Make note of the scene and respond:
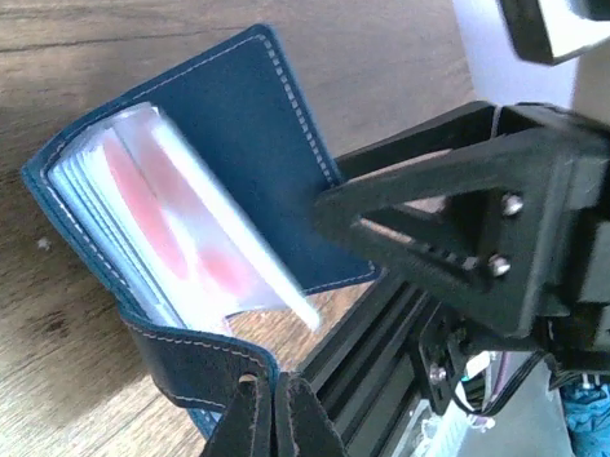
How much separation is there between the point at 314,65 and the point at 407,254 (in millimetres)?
190

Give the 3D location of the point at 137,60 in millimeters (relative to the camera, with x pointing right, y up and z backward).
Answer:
(-70, 71, -207)

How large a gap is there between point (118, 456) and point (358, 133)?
260mm

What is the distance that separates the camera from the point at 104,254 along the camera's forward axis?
141 millimetres

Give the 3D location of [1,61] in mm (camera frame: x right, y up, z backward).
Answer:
(-100, 55, -159)

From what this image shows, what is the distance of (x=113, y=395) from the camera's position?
6.98 inches

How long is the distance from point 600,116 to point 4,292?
0.21 meters

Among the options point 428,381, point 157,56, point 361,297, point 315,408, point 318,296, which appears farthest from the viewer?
point 428,381

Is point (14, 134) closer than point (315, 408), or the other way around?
point (315, 408)

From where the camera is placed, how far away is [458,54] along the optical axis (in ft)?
1.92

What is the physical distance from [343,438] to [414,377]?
0.10m

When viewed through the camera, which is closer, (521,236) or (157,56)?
(521,236)

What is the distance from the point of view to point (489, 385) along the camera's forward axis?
489mm

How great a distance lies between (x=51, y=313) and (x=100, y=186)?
5.4cm

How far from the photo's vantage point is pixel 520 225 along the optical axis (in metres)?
0.16

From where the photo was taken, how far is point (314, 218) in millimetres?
177

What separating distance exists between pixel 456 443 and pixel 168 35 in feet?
1.23

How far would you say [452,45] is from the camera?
0.58 m

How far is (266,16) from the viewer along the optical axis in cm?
28.7

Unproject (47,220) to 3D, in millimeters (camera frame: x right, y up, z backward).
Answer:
(-87, 3, -165)

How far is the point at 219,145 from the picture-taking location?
17.2 cm

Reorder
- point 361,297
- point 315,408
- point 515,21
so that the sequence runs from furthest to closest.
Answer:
point 361,297 > point 515,21 > point 315,408

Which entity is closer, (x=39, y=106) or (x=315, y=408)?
(x=315, y=408)
